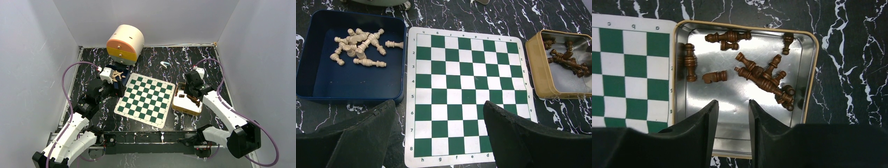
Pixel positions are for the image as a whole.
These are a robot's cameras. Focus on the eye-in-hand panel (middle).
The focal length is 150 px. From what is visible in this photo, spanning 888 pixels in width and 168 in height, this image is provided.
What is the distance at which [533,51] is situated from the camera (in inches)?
16.63

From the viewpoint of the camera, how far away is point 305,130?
287 mm

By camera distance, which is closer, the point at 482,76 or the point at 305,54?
the point at 305,54

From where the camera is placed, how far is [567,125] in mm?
406

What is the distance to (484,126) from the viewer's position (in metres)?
0.358

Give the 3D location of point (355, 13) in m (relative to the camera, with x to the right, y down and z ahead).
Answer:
(-0.181, -0.152, 0.315)

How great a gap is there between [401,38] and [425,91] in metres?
0.145

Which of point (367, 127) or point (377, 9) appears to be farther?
point (377, 9)

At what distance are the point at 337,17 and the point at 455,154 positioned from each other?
0.390 meters

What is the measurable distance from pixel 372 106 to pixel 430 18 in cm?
27.4

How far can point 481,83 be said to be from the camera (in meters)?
0.387

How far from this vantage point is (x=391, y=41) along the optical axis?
36.7 cm

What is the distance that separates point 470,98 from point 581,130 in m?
0.330

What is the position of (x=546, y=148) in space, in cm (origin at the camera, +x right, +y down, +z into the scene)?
(4.2, 2.5, 6.0)

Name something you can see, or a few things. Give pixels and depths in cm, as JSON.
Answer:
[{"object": "blue tray", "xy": [349, 84], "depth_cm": 32.4}]

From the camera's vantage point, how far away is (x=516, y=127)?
8.5cm

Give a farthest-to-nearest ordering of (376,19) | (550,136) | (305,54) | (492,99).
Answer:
1. (492,99)
2. (376,19)
3. (305,54)
4. (550,136)

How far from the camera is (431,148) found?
0.321 m
